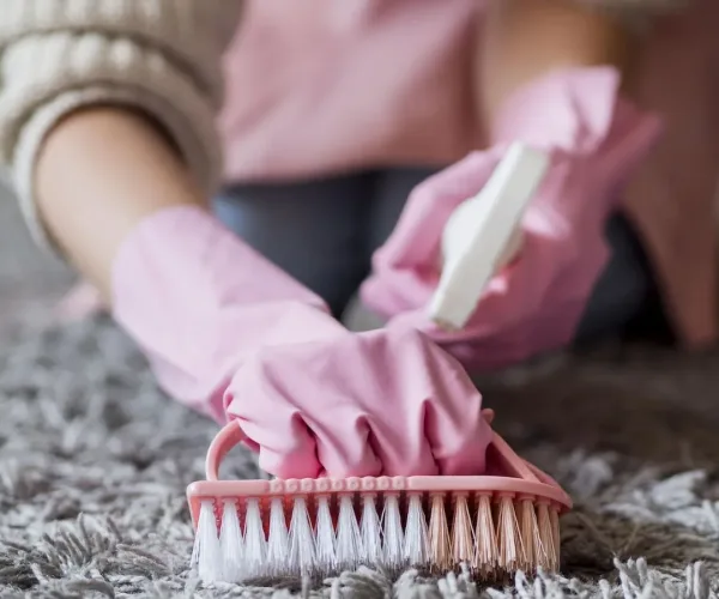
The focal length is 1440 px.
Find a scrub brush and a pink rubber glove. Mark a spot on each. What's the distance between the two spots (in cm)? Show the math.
Scrub brush: at (378, 521), depth ~ 56.0 cm
Pink rubber glove: at (289, 358), depth ~ 58.2 cm
Offset across the image ~ 7.2 cm
Depth offset = 58.2 - 56.0 = 2.2 cm
Straight-line distance = sqrt(offset across the image**2 + depth offset**2) = sqrt(7.2**2 + 2.2**2) = 7.5 cm
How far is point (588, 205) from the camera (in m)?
0.818
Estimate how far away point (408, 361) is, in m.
0.587
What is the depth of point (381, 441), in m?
0.565
